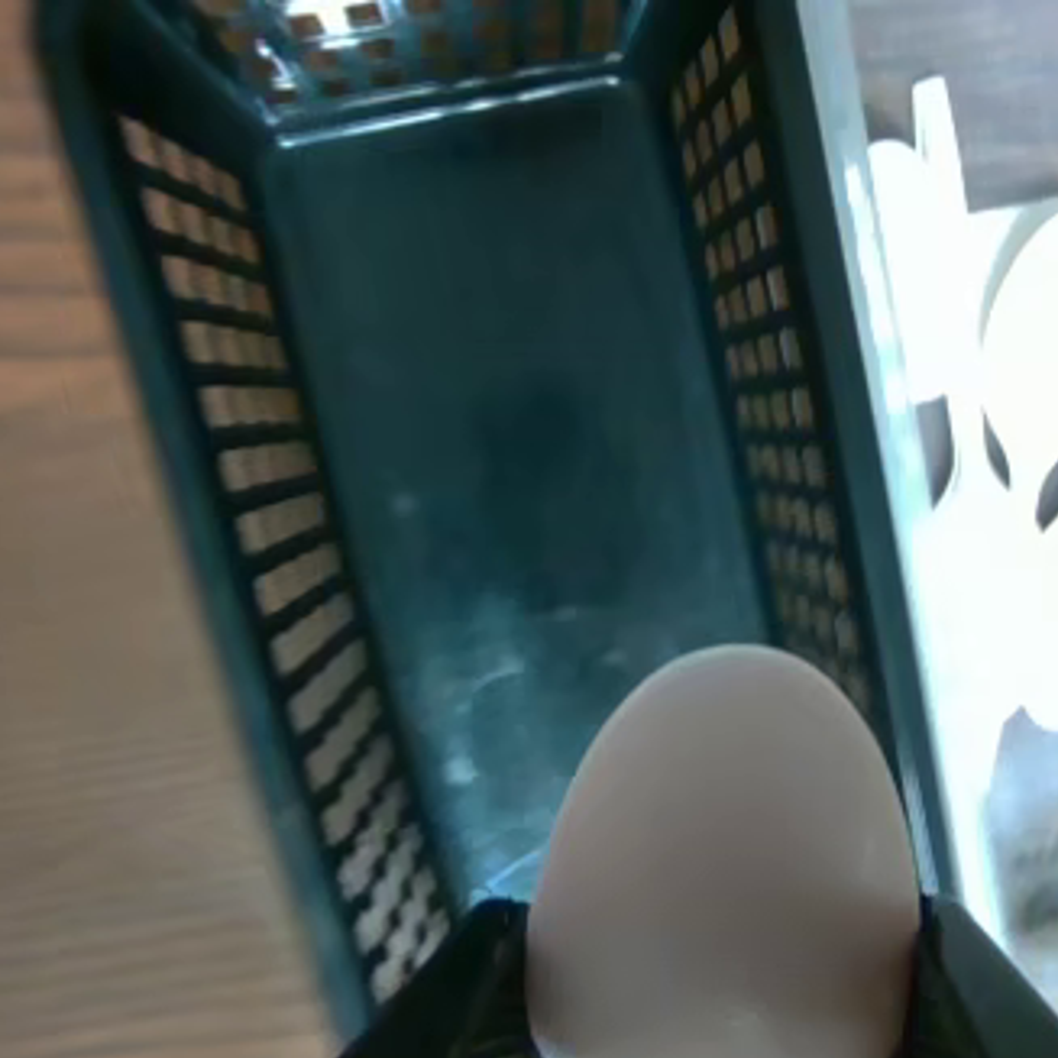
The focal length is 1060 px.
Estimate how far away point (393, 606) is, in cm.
27.6
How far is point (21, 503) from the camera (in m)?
0.260
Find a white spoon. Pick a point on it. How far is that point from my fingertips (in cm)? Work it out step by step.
Where the fingertips would meet: at (676, 955), depth ~ 9.5 cm
White spoon: at (726, 891), depth ~ 8.4 cm
Ahead = object depth - fingertip depth = 8.4 - 9.5 = -1.1 cm
Right of the fingertips ~ 0.4 cm
Down from the fingertips ~ -0.9 cm
Total distance = sqrt(ahead**2 + right**2 + down**2) = sqrt((-1.1)**2 + 0.4**2 + (-0.9)**2) = 1.5 cm
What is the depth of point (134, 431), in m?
0.262
